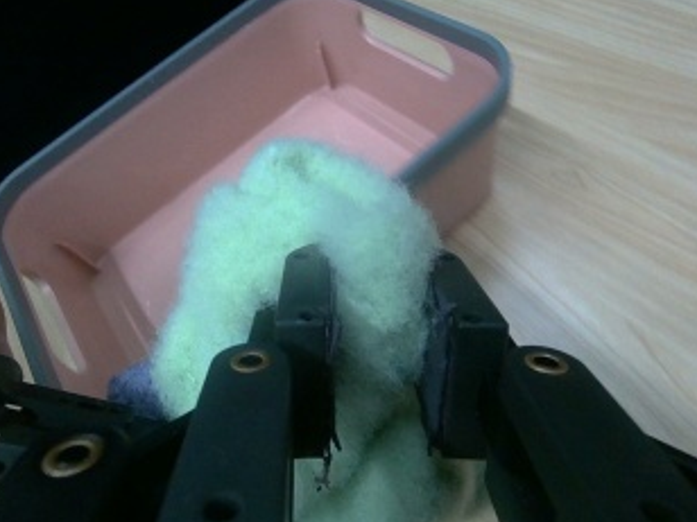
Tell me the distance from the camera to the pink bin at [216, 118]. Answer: 13.7 inches
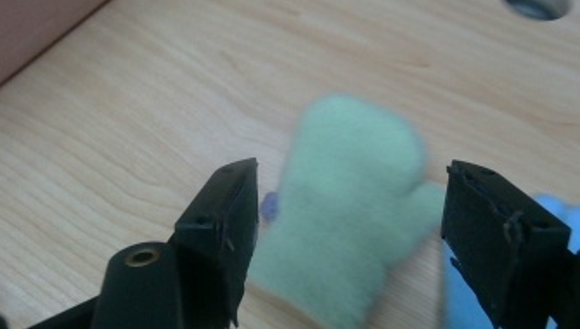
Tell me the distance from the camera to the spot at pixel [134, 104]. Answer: 9.4 inches
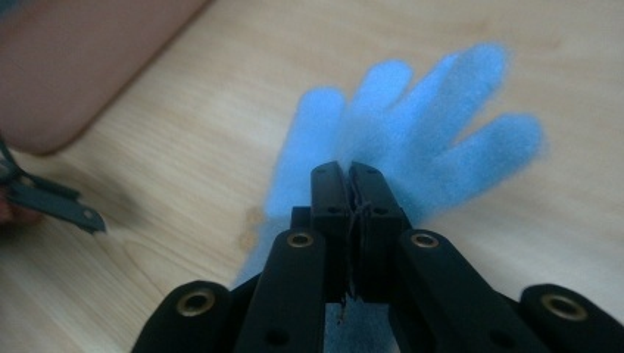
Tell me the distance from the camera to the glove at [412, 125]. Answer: 6.2 inches
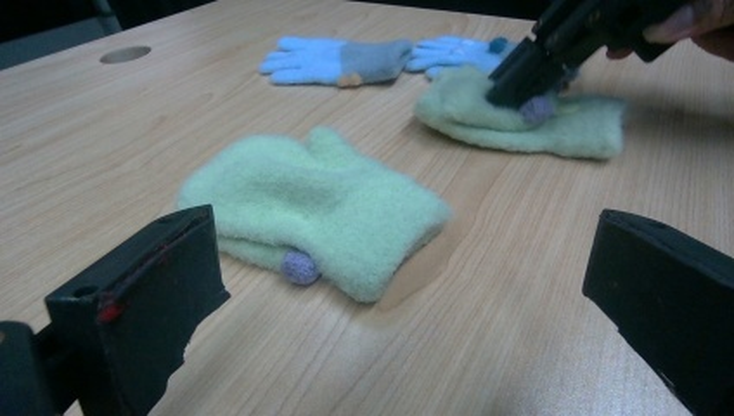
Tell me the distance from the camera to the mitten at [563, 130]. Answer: 8.3 inches
